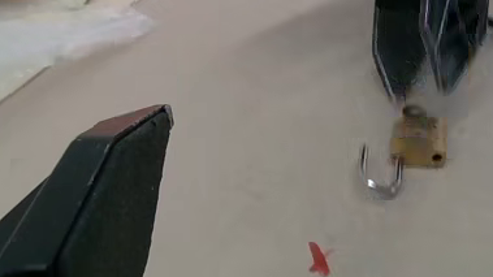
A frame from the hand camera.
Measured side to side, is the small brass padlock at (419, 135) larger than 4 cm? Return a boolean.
False
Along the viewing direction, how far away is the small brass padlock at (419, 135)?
228 mm or so.
